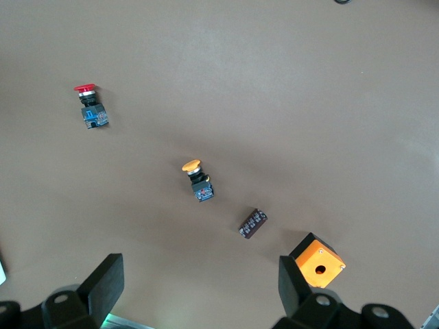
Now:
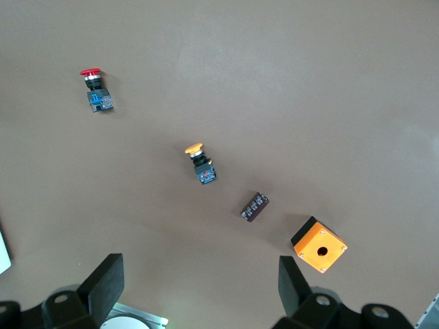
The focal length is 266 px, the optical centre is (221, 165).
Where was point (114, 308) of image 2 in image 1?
[110, 320]
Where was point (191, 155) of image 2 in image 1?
[189, 172]
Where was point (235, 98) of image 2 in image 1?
[234, 114]
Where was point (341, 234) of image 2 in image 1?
[339, 251]
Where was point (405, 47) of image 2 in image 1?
[408, 64]
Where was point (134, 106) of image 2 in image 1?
[130, 121]
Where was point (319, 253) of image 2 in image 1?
[317, 272]
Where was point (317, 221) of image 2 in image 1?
[315, 238]
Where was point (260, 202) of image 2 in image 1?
[258, 219]
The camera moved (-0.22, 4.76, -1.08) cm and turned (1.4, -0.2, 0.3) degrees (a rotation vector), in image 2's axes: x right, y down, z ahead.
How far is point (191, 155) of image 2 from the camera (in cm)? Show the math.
Match in image 1: (189, 172)
Lens distortion: small
Corrected for the turn = (189, 172) rotated by (-1.4, 0.2, -0.3) degrees = (190, 179)
Shift in y = 179 - 155 = 24 px
Pixels from centre = 179 - 165 = 14 px
Depth = (focal length · move down - pixels from centre · move ahead) / shift = (266 · 4.76 - 14 · (-1.08)) / 24 = (1266.16 - (-15.12)) / 24 = 1281.28 / 24 = 53.4 cm
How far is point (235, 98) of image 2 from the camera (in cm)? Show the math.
Match in image 1: (234, 114)
Lens distortion: small
Corrected for the turn = (234, 114) rotated by (-1.4, 0.2, -0.3) degrees = (235, 121)
Shift in y = 121 - 98 = 23 px
Pixels from centre = 121 - 165 = -44 px
Depth = (focal length · move down - pixels from centre · move ahead) / shift = (266 · 4.76 - (-44) · (-1.08)) / 23 = (1266.16 - 47.52) / 23 = 1218.64 / 23 = 53.0 cm
